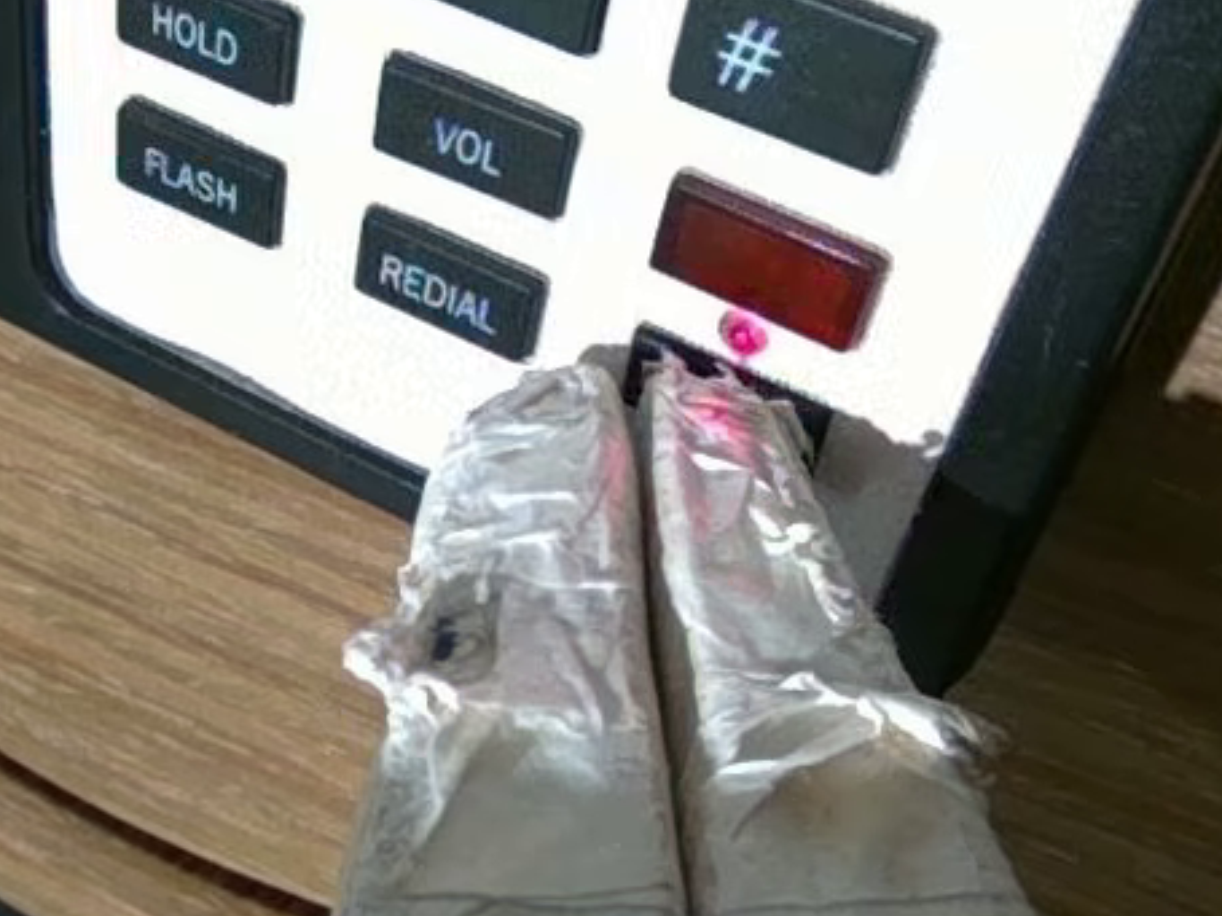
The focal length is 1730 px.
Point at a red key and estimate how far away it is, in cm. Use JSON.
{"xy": [769, 259], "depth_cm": 10.6}
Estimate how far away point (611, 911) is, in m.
0.082
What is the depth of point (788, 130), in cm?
10.1
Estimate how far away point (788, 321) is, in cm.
10.8
